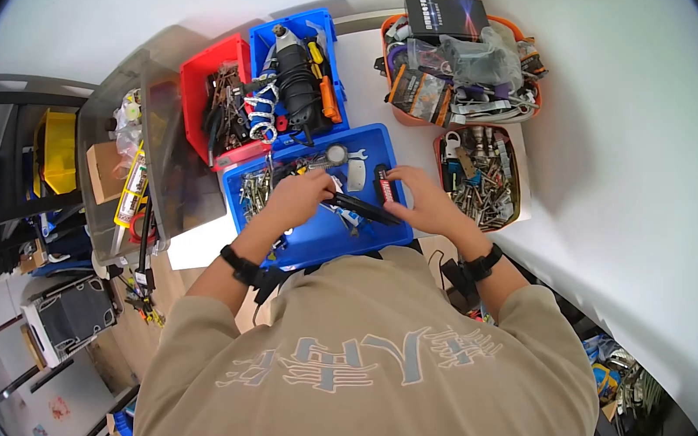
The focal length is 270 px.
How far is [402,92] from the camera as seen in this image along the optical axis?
0.470 metres

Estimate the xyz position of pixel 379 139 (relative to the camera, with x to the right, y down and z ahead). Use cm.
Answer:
(7.1, -18.6, 61.3)

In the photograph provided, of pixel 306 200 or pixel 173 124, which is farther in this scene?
pixel 173 124

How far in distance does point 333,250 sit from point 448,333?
1.574 ft

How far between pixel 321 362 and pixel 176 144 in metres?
0.611

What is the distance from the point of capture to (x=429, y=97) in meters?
0.472

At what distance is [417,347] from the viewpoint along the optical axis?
0.730 feet

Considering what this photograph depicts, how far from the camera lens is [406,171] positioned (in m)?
0.461

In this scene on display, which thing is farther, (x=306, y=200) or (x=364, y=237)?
(x=364, y=237)

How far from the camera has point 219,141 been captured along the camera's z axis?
25.13 inches

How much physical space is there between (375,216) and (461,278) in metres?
0.219

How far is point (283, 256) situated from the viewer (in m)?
0.716

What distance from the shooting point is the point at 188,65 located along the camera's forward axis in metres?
0.549

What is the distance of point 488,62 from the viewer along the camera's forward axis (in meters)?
0.393

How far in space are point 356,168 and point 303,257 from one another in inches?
10.81

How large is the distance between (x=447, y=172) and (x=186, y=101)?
2.300 feet

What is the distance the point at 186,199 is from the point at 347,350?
54.9cm

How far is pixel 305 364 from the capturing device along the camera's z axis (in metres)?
0.216

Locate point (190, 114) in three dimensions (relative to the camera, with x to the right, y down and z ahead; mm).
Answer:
(-424, -281, 589)

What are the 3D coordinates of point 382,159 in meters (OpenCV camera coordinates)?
(0.081, -0.142, 0.640)
